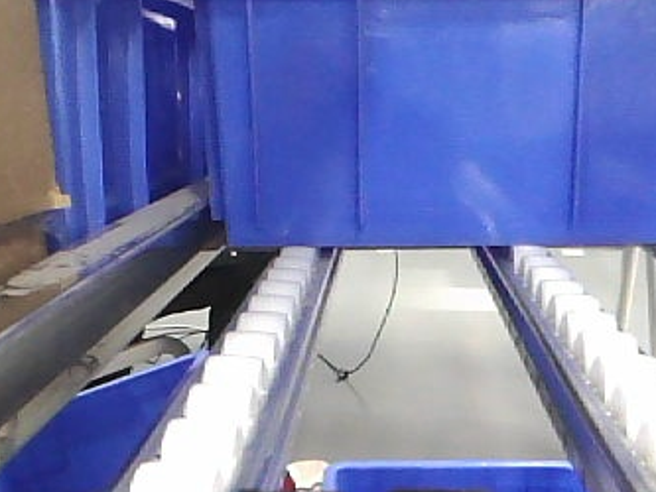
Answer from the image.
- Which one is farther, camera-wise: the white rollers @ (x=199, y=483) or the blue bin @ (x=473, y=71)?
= blue bin
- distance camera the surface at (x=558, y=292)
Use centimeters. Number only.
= 51.9
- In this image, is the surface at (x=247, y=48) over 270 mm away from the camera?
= yes
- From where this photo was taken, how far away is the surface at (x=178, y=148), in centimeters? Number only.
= 74.7
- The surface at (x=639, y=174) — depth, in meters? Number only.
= 0.623
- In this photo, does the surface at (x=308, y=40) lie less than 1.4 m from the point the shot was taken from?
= yes
